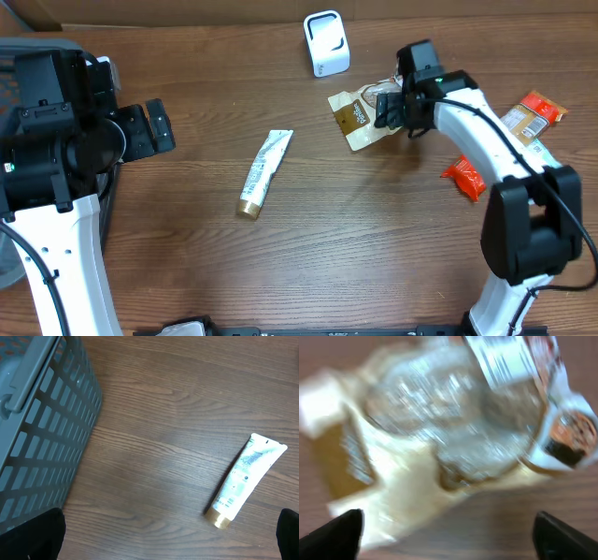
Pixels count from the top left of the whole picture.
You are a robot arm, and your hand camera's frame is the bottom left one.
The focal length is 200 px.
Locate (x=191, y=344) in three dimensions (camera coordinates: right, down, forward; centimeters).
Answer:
(10.0, -24.5, 47.2)

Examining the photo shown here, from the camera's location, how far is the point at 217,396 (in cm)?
45.0

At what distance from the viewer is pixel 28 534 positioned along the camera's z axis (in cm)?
7.5

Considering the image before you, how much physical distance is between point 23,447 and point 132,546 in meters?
0.297

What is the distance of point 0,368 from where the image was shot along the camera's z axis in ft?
1.546

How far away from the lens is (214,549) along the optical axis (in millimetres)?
404

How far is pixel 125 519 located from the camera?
42.7 cm

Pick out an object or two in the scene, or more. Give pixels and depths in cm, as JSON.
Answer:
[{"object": "grey basket", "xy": [30, 429], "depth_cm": 23.1}]

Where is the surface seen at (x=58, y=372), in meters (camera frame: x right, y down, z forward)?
(-0.104, -0.087, 0.242)

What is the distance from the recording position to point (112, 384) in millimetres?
472

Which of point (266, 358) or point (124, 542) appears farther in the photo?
point (266, 358)

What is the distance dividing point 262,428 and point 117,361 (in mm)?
365

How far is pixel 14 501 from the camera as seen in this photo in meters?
0.247

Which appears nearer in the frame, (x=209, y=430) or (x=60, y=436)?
(x=60, y=436)

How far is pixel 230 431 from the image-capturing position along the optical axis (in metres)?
0.436

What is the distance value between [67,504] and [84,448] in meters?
0.122

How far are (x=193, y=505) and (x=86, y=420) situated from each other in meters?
0.272

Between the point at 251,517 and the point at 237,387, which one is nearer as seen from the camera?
the point at 251,517
